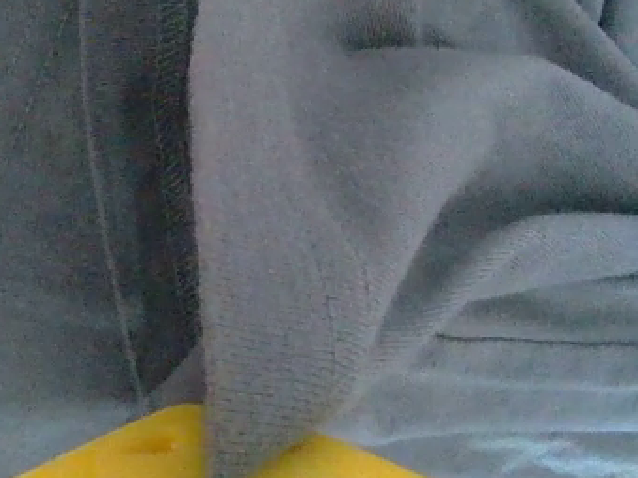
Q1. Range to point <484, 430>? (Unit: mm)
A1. approx. 223 millimeters

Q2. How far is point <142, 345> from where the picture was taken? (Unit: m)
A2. approx. 0.173 meters

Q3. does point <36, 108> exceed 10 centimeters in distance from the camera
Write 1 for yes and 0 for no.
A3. 1

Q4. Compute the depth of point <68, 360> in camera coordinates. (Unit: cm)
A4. approx. 16.9 centimeters

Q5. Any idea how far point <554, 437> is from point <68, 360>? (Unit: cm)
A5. approx. 14.9 centimeters

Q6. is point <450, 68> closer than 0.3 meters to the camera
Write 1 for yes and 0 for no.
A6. 1

